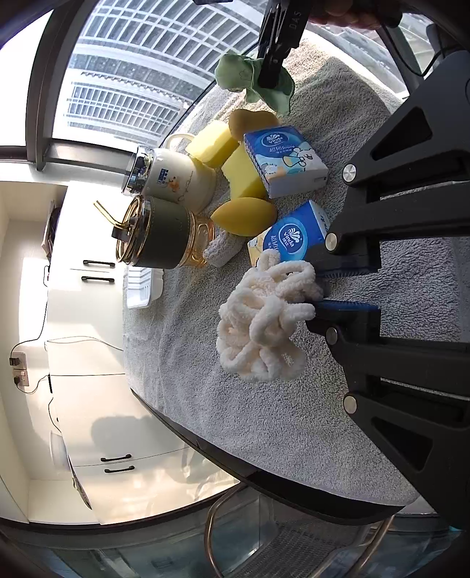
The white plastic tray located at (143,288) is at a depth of 0.503 metres.
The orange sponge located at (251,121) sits 0.159 metres from the camera.
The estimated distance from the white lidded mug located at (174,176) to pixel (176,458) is 1.033 metres.
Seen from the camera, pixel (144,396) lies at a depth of 0.491 metres.
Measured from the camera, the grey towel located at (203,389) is 0.286 metres away.
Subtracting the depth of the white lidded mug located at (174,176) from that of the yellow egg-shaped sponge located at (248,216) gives -0.056 metres.
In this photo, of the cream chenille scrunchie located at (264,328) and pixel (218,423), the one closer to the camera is the cream chenille scrunchie located at (264,328).
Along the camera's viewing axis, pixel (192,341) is 0.313 metres out.
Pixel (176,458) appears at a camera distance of 0.758 metres.
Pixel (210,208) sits 0.292 metres from the camera.
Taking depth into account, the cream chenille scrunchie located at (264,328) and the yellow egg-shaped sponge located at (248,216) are 0.139 metres apart.
